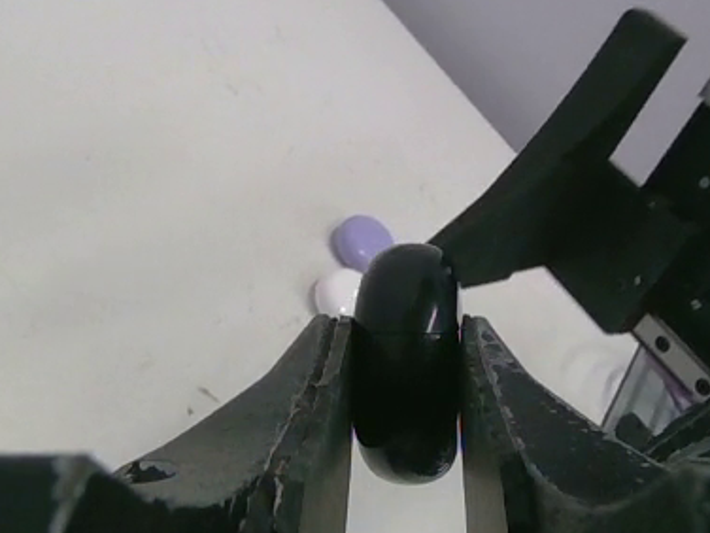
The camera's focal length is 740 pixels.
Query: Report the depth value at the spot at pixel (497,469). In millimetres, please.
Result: 79
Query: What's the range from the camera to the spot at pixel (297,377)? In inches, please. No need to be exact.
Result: 4
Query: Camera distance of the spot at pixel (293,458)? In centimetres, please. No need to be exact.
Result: 8
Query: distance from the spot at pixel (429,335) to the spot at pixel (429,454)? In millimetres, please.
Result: 23
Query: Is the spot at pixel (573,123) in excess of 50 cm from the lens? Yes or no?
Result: No.
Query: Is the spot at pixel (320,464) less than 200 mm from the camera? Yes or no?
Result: Yes.
